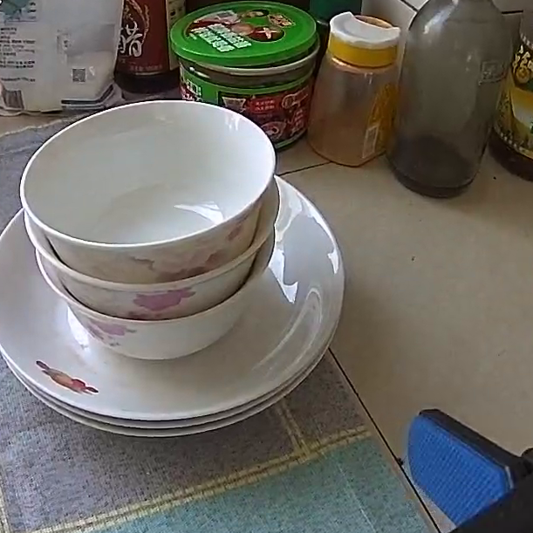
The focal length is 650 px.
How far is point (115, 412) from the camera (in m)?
0.266
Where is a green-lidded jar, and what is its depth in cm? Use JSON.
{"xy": [246, 57], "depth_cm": 40.2}
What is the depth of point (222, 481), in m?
0.289
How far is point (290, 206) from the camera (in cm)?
35.6
